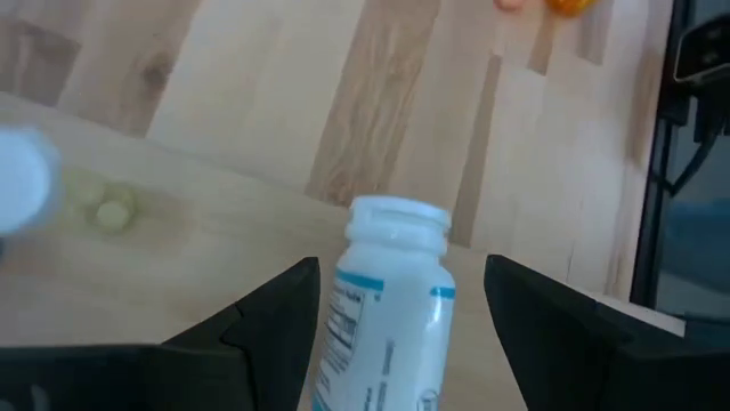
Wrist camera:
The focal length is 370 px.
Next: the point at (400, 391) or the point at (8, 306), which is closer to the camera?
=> point at (400, 391)
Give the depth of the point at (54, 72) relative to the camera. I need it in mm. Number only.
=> 188
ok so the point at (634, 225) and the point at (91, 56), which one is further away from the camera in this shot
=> point at (634, 225)
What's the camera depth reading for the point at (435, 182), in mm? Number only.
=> 230
